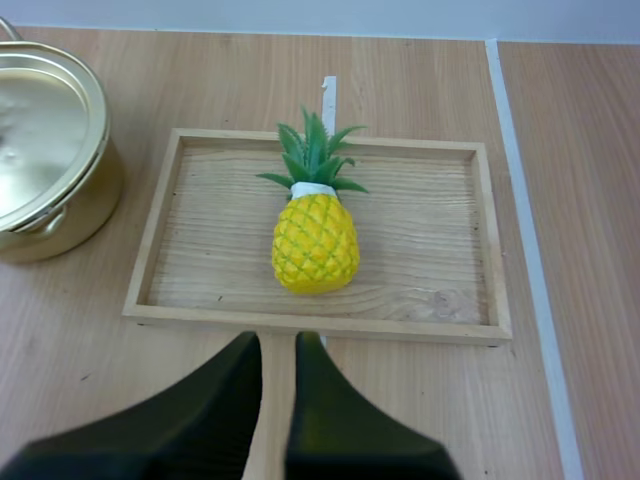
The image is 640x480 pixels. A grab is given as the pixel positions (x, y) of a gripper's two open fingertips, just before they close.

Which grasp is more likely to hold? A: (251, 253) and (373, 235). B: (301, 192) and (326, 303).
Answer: A

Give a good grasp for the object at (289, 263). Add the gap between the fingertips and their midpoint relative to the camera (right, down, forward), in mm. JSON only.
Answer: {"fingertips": [[271, 210], [377, 200]], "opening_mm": 77, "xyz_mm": [1, -27, 282]}

